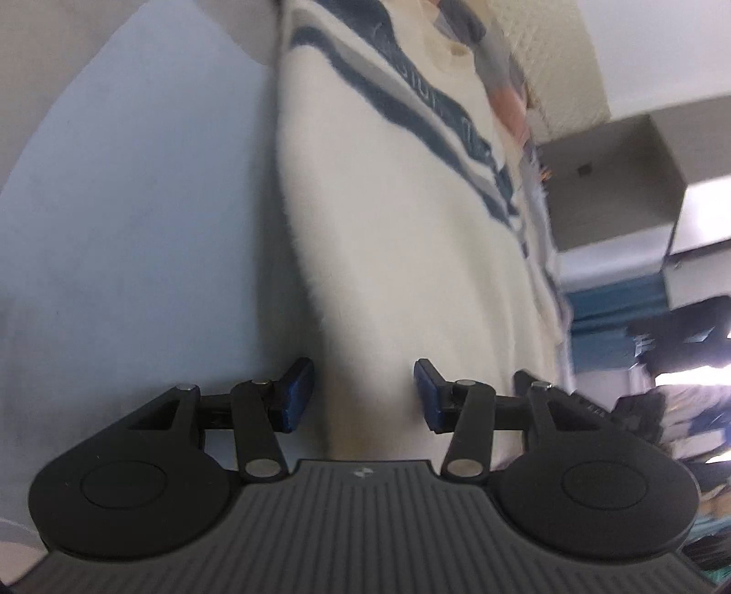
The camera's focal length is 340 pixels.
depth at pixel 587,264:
1.664 metres.
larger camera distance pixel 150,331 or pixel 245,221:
Pixel 245,221.
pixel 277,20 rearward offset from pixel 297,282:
0.026 metres.
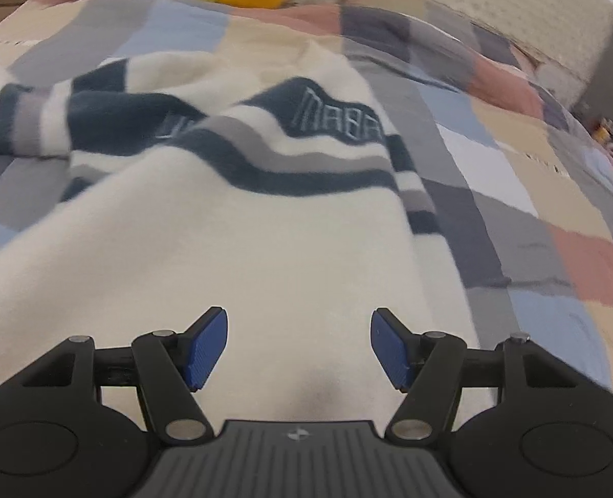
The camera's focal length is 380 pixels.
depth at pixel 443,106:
0.717 metres.
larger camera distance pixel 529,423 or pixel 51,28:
Pixel 51,28.
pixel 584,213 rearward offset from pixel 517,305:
0.242 metres.
